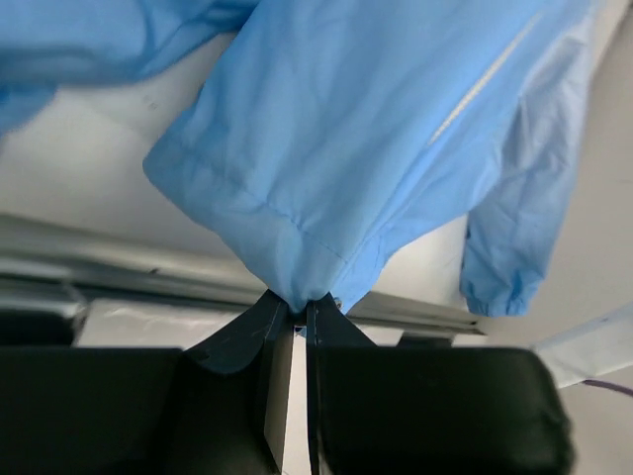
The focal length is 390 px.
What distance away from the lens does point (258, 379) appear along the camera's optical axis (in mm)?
64

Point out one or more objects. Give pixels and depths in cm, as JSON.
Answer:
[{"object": "fabric", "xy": [376, 148], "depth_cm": 14.7}]

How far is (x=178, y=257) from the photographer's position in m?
0.27

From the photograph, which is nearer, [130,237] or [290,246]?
[290,246]

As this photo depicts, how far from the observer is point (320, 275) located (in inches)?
4.86

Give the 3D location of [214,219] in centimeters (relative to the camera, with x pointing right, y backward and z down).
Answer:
(-3.6, -13.5, -0.8)

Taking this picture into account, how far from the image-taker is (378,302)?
476 millimetres

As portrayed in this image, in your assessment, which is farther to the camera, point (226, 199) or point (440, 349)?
point (226, 199)

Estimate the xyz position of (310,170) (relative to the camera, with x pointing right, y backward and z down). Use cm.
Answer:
(-0.2, -14.0, -2.5)

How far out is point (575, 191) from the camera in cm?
77.5

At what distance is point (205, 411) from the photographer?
46 millimetres

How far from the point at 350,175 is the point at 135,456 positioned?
0.12 m

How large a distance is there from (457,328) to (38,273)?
0.68 meters

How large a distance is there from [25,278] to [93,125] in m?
0.09

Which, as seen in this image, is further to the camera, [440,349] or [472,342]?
[472,342]

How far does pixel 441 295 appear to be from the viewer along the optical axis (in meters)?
0.61

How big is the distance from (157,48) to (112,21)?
0.086ft

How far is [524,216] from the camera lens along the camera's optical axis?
1.657 ft
